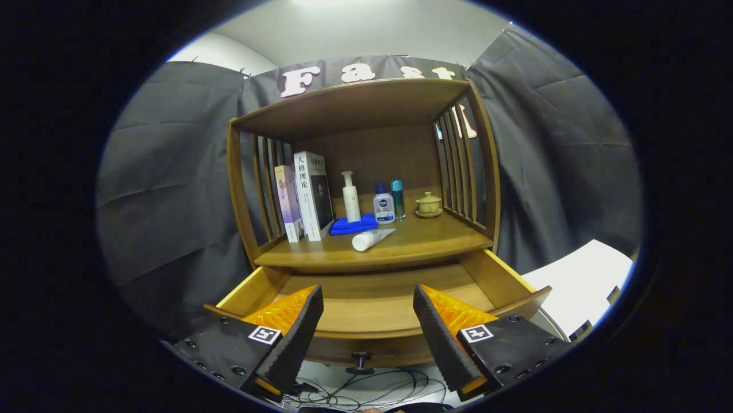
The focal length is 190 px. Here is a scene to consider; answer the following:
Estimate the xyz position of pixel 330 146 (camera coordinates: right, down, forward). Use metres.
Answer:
(-0.152, -0.288, 0.644)

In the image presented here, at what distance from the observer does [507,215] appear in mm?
908

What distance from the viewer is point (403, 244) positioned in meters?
0.389

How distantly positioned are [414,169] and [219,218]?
0.926m

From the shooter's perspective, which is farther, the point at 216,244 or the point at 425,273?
the point at 216,244

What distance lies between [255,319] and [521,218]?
3.745ft

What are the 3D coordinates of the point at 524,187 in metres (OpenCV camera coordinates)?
(0.825, -0.162, 0.746)

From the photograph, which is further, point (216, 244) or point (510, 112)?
point (510, 112)

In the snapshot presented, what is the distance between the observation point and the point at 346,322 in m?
0.302

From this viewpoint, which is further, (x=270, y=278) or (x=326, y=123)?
(x=326, y=123)

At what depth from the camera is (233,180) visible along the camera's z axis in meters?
0.334

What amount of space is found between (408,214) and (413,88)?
0.478 m

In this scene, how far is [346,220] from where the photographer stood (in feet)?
1.933

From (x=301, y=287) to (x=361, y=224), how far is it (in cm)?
26.2

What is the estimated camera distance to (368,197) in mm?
672

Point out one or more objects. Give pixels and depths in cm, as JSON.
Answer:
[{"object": "worktop", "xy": [435, 235], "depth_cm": 41.5}, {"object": "drawer", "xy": [378, 307], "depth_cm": 34.4}, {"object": "pump bottle", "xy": [350, 198], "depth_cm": 56.7}, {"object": "white tube", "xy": [371, 238], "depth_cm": 38.5}, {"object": "lidded cup", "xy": [428, 205], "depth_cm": 54.8}, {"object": "folded blue cloth", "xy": [353, 225], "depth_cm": 52.7}]

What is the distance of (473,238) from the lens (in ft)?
1.156

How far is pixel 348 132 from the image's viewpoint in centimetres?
62.9
